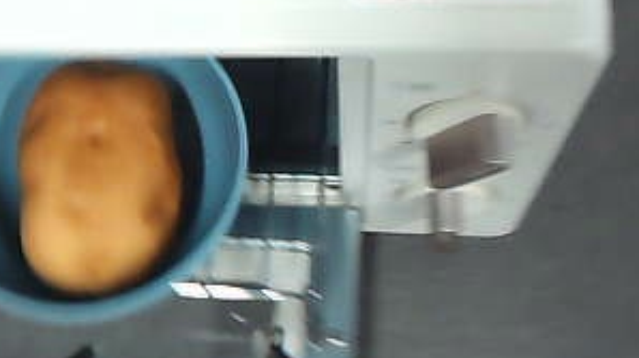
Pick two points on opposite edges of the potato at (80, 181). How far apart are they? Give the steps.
Real size ≈ 5.9 cm
Edges: (20, 181), (183, 181)
Size in pixels = 183 - 20 = 163 px
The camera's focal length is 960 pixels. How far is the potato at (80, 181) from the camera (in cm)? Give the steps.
Distance = focal length · real size / size in pixels = 960 · 5.9 / 163 = 34.7 cm
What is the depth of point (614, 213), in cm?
44.4
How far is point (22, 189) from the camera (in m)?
0.352
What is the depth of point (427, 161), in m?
0.318
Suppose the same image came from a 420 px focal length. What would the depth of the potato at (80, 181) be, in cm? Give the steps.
Distance = focal length · real size / size in pixels = 420 · 5.9 / 163 = 15.2 cm
